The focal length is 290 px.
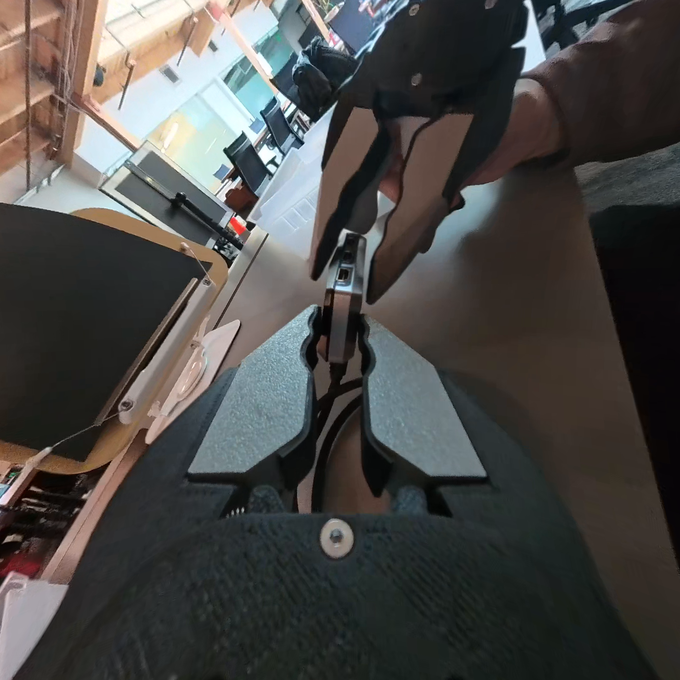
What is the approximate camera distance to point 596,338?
14.0 cm

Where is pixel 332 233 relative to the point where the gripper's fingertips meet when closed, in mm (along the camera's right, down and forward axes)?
(-4, -49, 21)

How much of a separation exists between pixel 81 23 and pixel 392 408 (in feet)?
20.631

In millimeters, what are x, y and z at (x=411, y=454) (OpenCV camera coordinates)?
(17, 27, 68)

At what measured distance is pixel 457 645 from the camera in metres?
0.039

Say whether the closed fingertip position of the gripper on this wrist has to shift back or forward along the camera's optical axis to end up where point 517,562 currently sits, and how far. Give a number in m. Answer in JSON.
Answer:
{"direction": "back", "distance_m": 0.105}

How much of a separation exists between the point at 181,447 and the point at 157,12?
311.29 inches

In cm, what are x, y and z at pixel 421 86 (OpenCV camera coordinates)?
(4.2, -12.9, 14.6)

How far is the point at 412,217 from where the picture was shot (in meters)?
0.145

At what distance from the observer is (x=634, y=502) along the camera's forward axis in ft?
0.343

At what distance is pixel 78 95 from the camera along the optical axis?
14.403 feet

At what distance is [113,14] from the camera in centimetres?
440.5

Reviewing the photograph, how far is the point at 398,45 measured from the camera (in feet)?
0.502

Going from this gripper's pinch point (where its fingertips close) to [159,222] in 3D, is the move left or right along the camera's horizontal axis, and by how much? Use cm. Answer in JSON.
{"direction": "left", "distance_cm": 54.3}

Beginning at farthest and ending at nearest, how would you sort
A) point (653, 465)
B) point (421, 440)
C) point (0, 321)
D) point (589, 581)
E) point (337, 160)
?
point (0, 321) → point (337, 160) → point (653, 465) → point (421, 440) → point (589, 581)

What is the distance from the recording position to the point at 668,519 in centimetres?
9.8

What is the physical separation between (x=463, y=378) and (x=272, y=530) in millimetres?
152

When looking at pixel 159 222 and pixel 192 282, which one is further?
pixel 159 222

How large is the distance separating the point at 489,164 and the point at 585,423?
17.1 cm

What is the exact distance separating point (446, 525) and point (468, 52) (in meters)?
0.195

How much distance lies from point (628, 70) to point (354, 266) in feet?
0.701

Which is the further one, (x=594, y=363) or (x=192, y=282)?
(x=192, y=282)

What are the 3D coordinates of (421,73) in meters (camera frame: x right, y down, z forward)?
(0.042, -0.136, 0.146)

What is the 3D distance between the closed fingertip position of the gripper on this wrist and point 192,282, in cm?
33.9

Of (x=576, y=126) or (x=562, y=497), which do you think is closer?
(x=562, y=497)

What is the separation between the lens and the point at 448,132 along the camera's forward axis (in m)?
0.141

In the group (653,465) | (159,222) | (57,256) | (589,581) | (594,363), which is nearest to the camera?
(589,581)
